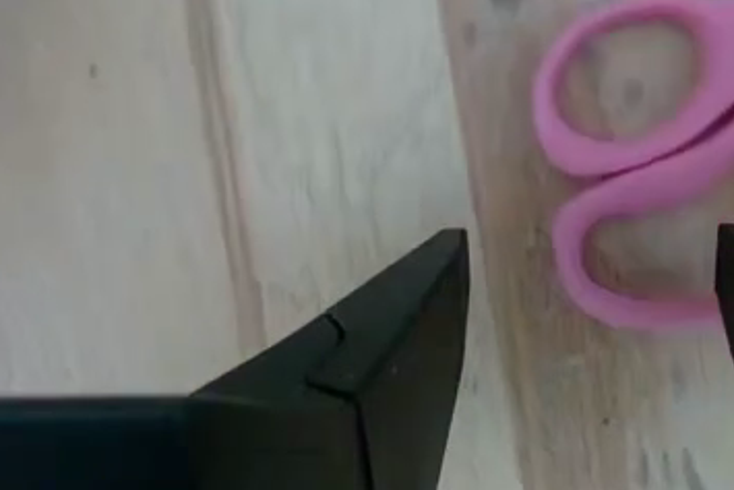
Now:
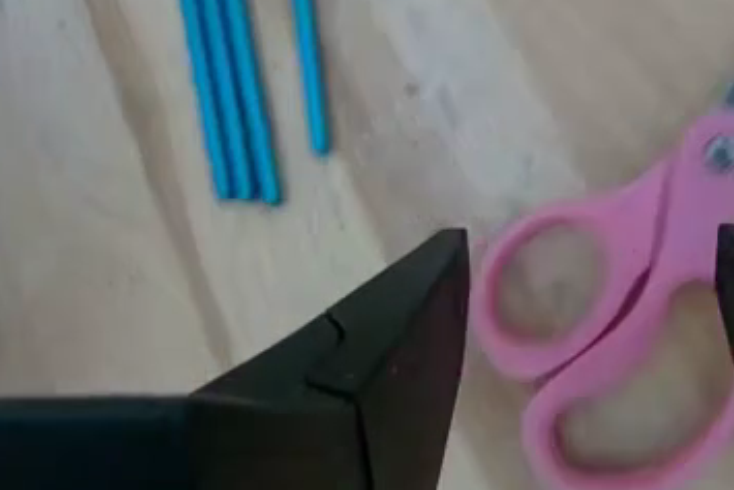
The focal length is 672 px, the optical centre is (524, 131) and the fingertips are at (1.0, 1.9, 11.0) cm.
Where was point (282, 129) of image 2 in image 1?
out of view
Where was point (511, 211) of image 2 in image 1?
out of view
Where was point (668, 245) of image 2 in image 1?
out of view
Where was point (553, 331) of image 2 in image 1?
[615, 136]
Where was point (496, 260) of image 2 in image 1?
[568, 46]
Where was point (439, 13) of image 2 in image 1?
out of view
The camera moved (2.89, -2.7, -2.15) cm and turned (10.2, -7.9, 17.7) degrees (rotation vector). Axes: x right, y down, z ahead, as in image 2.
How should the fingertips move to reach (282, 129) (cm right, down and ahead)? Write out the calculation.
Same point in image 1: out of view, so can't triangulate
Estimated depth ≈ 15.7 cm
Right of the camera = (x − centre x) × depth ÷ focal length = (282 − 524) × 15.7 ÷ 672 = -5.7 cm
Down from the camera = (y − centre y) × depth ÷ focal length = (129 − 131) × 15.7 ÷ 672 = 0.0 cm
Offset = (right, down, depth) − fingertips = (-5.7, 0.0, 15.7) − (1.0, 1.9, 11.0) = (-6.7, -1.9, 4.7) cm
Is that point where the fingertips would close? no
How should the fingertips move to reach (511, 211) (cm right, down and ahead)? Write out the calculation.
Same point in image 1: out of view, so can't triangulate
Estimated depth ≈ 14.2 cm
Right of the camera = (x − centre x) × depth ÷ focal length = (511 − 524) × 14.2 ÷ 672 = -0.3 cm
Down from the camera = (y − centre y) × depth ÷ focal length = (211 − 131) × 14.2 ÷ 672 = 1.7 cm
Offset = (right, down, depth) − fingertips = (-0.3, 1.7, 14.2) − (1.0, 1.9, 11.0) = (-1.3, -0.2, 3.2) cm
Is that point where the fingertips would close? no
